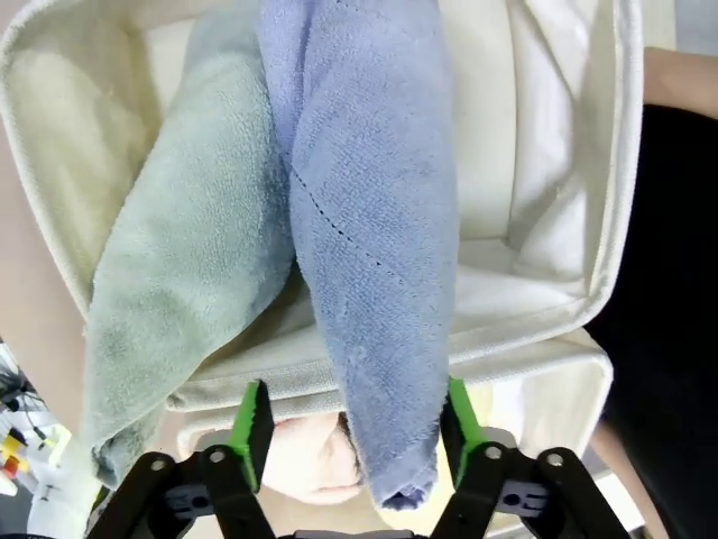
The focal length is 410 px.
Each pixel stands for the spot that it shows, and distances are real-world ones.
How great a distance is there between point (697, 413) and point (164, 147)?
36.6 cm

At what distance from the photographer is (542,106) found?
23.7 centimetres

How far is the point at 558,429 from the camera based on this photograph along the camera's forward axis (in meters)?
0.293

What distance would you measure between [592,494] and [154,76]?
11.92 inches

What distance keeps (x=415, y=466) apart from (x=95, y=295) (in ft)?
0.465

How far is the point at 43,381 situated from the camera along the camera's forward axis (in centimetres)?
36.2

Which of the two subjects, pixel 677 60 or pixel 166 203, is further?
pixel 677 60

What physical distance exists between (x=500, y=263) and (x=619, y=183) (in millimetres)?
96

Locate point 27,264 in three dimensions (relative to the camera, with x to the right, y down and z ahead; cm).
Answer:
(-30.7, -1.3, 28.7)

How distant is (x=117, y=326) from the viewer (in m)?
0.139

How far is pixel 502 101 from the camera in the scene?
25.3cm

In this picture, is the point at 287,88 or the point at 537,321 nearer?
the point at 287,88

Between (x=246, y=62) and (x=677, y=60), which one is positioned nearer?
(x=246, y=62)

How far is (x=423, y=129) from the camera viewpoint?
14.0 centimetres

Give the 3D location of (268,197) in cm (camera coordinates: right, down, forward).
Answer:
(-4.4, -4.0, 19.3)

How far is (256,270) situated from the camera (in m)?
0.198

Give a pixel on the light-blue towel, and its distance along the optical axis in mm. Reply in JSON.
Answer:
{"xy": [370, 225], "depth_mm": 137}

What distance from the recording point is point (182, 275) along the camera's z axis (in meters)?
0.155
